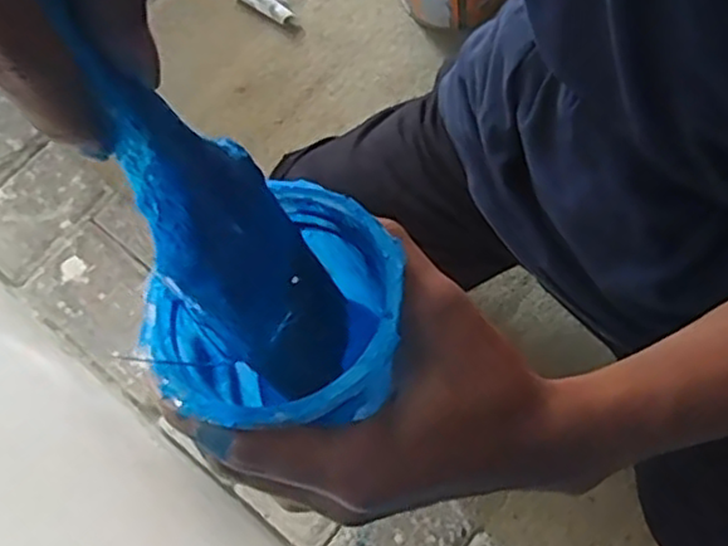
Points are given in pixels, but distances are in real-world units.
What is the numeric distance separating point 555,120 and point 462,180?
10.4 cm

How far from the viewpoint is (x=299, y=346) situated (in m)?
0.271

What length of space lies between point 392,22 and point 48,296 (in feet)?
1.631

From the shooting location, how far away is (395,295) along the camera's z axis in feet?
0.836

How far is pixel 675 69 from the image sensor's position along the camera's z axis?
1.056 feet

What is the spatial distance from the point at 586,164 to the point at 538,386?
215mm

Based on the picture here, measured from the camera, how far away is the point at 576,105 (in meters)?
0.432

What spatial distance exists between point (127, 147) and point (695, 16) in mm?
224

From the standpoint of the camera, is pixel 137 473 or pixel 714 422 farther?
pixel 137 473

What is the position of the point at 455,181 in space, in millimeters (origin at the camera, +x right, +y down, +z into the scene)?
(71, -69, 538)

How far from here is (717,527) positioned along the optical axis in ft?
1.639

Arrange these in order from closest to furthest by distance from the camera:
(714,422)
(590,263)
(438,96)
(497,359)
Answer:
(497,359) → (714,422) → (590,263) → (438,96)

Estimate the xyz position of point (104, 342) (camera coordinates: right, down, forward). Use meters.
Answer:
(-0.266, 0.071, 0.825)

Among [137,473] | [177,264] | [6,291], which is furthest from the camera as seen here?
[6,291]

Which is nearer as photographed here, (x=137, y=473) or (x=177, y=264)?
(x=177, y=264)

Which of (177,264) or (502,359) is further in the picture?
(502,359)

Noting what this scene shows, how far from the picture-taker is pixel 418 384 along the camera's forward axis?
0.259 meters

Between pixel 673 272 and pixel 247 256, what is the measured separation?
28.9 cm

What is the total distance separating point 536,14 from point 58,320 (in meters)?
0.651

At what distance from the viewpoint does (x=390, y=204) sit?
546 mm

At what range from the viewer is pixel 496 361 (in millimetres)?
264

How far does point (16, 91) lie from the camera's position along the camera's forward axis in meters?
0.180

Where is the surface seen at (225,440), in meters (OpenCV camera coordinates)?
(-0.042, 0.053, 0.246)
